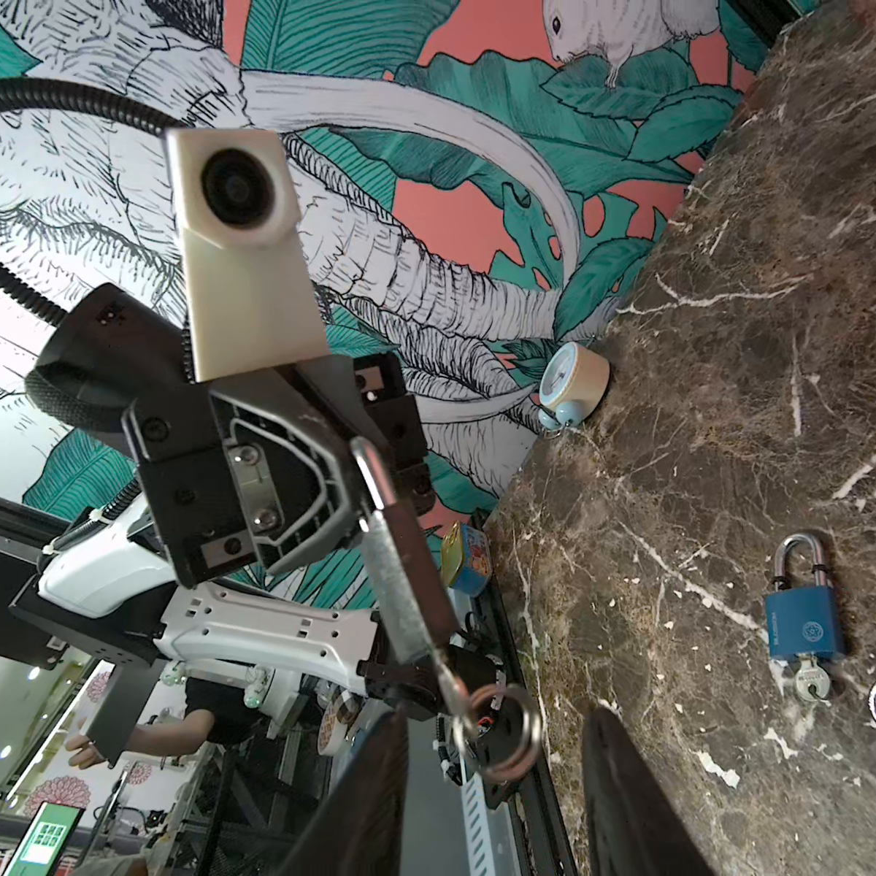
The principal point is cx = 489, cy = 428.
Please provide the x, y, z coordinates, in cm, of the blue padlock in a frame centered at the closed fingertips of the gripper and aligned with the camera (x right, y up, z backward).
Answer: (17.6, -4.0, -17.8)
